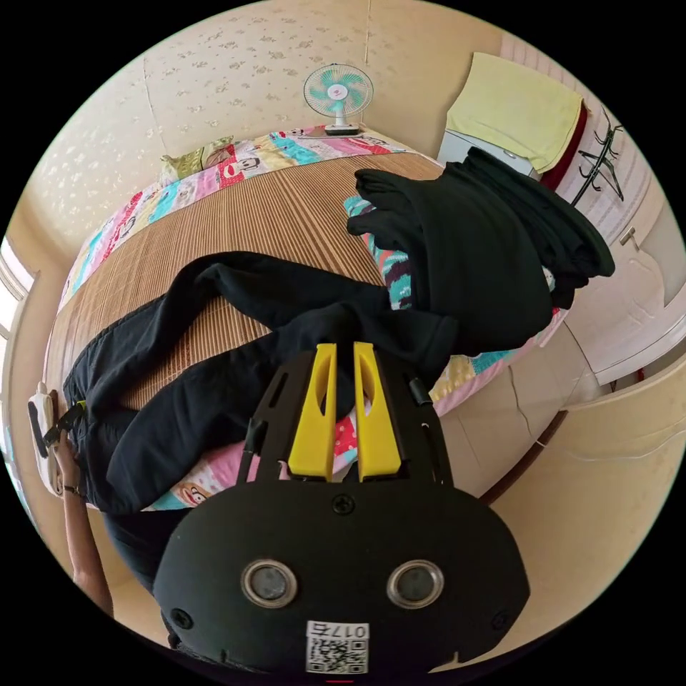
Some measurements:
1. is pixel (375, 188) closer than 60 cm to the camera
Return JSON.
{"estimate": true}
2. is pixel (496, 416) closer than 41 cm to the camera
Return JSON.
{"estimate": false}
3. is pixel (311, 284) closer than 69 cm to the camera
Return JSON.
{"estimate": true}
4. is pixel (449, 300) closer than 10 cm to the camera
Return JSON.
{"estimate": false}
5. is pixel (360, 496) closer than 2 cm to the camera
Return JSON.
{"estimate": false}
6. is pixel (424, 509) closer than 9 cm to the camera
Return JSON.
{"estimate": true}
